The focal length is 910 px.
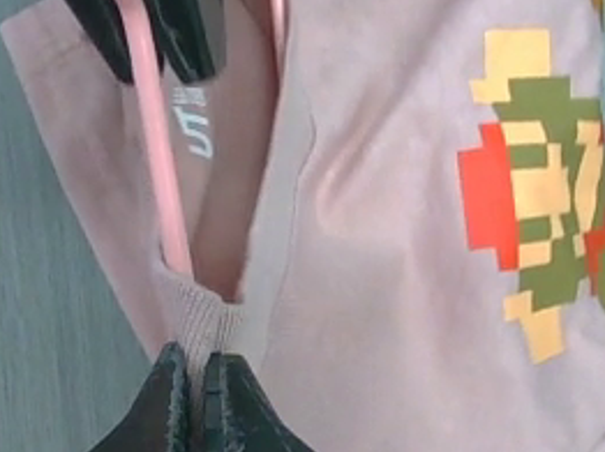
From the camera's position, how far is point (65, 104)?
35.1cm

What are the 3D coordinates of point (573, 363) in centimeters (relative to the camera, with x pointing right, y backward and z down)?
(7.8, -26.9, 4.0)

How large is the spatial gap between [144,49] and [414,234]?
0.449 ft

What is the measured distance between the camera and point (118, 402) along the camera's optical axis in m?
0.34

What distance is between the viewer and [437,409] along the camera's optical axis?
0.841 feet

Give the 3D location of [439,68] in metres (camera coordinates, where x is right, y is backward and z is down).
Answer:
(0.039, -0.267, -0.045)

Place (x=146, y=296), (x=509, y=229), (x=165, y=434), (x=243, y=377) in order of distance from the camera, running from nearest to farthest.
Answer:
(x=165, y=434), (x=243, y=377), (x=509, y=229), (x=146, y=296)

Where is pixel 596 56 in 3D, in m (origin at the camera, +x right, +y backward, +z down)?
(0.087, -0.281, -0.051)

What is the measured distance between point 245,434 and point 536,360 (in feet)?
0.58

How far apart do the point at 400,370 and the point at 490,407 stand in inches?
1.11

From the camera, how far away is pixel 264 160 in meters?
0.18

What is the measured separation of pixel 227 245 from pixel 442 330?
4.34 inches

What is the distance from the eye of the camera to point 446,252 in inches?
10.17

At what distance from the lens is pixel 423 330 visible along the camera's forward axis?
0.842 feet

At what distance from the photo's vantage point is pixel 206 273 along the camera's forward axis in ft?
0.52

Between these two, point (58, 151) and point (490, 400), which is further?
point (58, 151)

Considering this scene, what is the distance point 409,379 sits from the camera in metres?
0.26

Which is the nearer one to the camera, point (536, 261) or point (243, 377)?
point (243, 377)

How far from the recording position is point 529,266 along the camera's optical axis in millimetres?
262

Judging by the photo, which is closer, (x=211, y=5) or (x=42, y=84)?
(x=211, y=5)

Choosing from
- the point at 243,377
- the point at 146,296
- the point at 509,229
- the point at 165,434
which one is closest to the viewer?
the point at 165,434

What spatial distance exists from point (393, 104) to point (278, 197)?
0.307ft

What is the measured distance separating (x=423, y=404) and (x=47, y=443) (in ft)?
0.54
